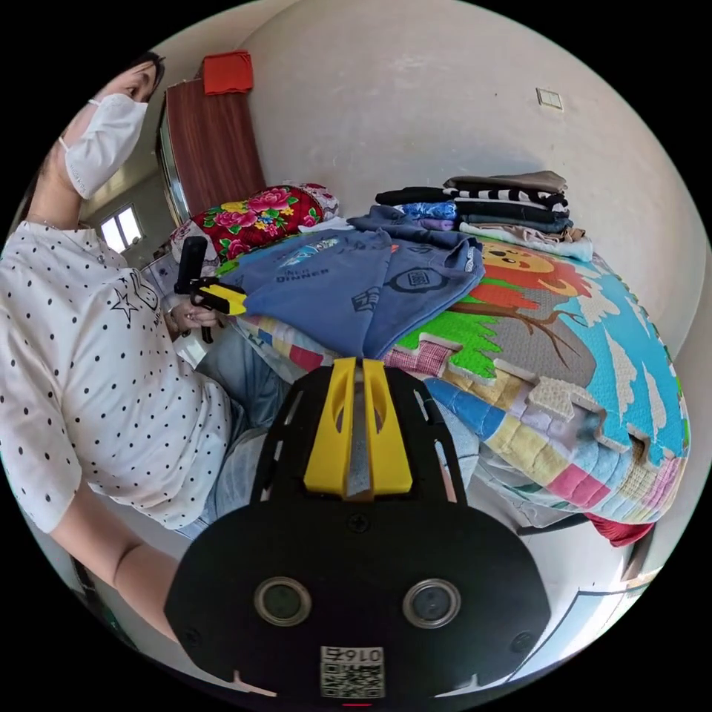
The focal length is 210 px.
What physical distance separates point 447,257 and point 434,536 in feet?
1.377

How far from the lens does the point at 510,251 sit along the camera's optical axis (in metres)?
0.389

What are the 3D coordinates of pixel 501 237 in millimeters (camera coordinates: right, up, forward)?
(447, 388, 494)

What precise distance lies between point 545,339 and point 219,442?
46.3cm

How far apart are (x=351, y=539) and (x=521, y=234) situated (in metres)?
0.751

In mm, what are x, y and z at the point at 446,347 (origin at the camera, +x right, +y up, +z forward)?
(88, 14, 197)

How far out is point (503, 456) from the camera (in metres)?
0.137

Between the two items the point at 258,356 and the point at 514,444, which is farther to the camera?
the point at 258,356

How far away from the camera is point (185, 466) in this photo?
0.695ft

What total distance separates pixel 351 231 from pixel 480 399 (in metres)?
0.803

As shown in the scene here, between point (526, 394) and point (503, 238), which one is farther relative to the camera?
point (503, 238)

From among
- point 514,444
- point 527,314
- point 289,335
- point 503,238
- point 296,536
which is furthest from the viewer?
point 503,238

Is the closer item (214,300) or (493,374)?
(493,374)

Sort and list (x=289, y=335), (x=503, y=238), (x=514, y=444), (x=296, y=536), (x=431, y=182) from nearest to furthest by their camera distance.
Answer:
1. (x=296, y=536)
2. (x=514, y=444)
3. (x=289, y=335)
4. (x=503, y=238)
5. (x=431, y=182)

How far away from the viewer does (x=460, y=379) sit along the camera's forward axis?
0.178 meters

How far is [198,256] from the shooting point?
0.265m

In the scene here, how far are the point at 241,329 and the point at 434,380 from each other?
1.761 feet

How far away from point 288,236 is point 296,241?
24.3 cm

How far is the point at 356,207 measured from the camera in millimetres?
1080

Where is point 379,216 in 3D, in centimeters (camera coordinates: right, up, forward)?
(7.9, 55.2, 68.5)

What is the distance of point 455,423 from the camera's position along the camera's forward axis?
162 mm

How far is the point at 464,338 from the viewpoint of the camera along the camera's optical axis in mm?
191

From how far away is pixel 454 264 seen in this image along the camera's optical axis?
318mm
